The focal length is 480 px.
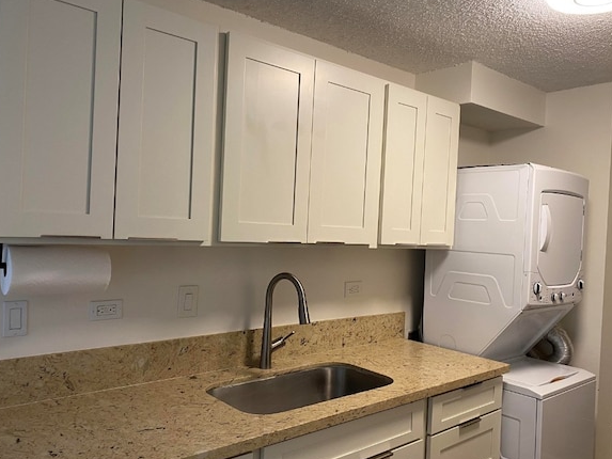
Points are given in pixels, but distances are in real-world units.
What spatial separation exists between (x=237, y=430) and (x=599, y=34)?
2189 mm

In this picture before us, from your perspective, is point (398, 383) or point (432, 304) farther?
point (432, 304)

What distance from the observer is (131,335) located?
180cm

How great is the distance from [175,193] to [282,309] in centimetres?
90

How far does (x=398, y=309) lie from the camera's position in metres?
2.82

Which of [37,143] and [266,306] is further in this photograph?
[266,306]

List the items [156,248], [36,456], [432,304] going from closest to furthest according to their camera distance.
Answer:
[36,456] → [156,248] → [432,304]

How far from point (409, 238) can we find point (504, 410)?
0.97 m

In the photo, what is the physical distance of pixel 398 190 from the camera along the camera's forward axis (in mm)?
2238

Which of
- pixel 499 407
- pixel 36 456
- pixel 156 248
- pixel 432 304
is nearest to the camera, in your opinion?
pixel 36 456

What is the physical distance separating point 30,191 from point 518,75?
8.22 ft

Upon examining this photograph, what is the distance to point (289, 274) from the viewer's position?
2011 millimetres

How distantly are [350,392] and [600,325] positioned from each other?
1.55 meters

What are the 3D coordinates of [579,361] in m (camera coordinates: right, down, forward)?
(1.59, 0.77, 2.78)

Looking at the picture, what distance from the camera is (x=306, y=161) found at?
189 centimetres

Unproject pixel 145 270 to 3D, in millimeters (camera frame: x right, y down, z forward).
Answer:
(-608, 156, 1835)

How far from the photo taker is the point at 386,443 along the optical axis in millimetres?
1806

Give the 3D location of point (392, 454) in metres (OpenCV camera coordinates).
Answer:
(0.33, 0.85, 1.82)

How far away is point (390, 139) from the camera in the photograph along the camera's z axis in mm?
2183

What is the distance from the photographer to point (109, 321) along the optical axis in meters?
1.74

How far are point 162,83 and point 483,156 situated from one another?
2.39 metres

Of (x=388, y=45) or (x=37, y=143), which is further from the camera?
(x=388, y=45)

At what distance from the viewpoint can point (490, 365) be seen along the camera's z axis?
7.50 ft
